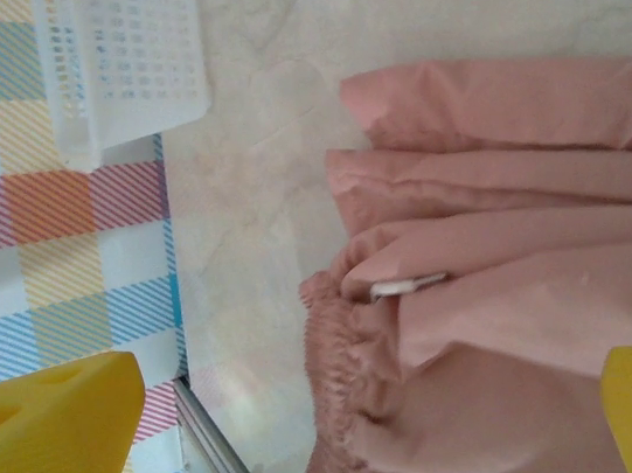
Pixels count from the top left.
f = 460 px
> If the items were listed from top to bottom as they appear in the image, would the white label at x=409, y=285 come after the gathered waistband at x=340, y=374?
no
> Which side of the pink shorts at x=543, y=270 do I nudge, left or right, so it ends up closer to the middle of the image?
right
